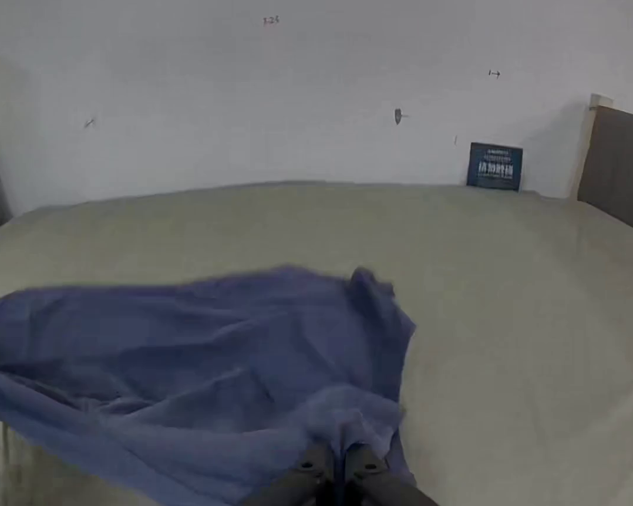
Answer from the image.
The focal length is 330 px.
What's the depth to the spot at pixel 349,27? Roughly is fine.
From the viewpoint of this photo, the spot at pixel 349,27 is 72 centimetres away.
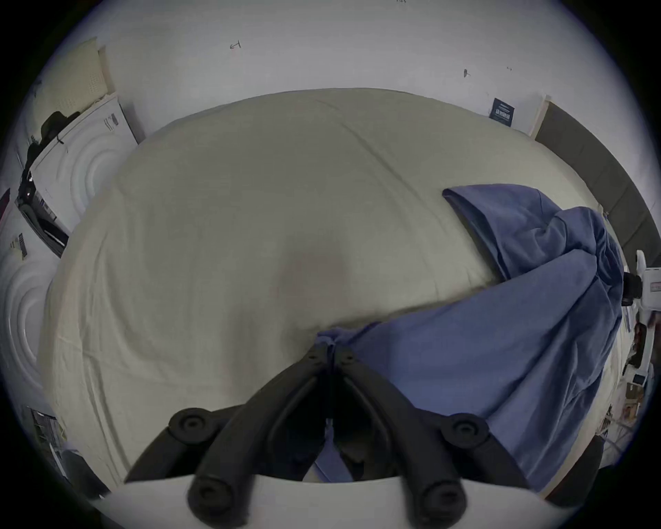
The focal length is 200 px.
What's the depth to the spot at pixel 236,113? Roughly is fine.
From the viewpoint of this photo, the spot at pixel 236,113 is 38 centimetres away.
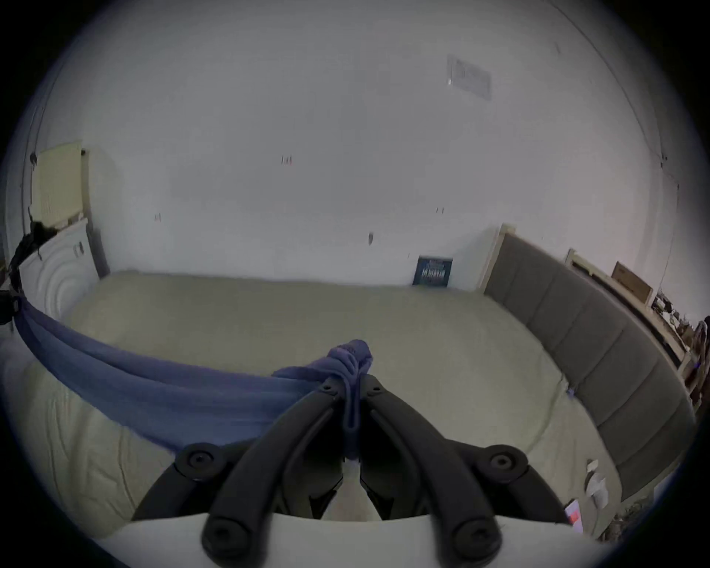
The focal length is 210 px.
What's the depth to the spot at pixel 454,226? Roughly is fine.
From the viewpoint of this photo, the spot at pixel 454,226 is 80 centimetres away.
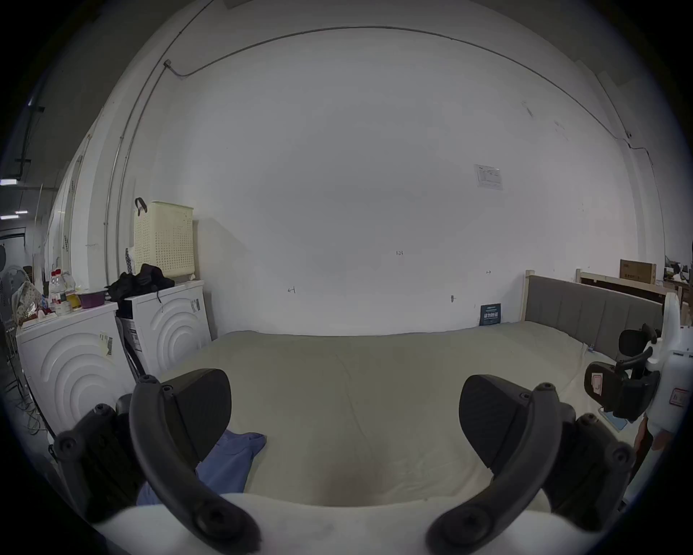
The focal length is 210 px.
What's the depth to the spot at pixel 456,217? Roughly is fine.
From the viewpoint of this photo, the spot at pixel 456,217 is 109 centimetres away.
